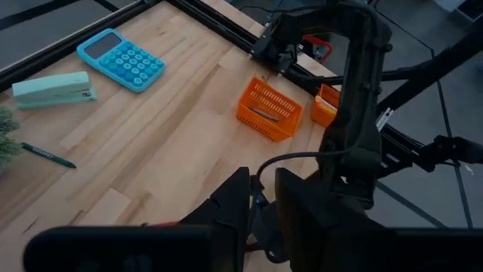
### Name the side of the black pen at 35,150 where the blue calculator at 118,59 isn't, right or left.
Left

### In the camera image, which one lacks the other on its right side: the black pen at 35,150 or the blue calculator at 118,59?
The blue calculator

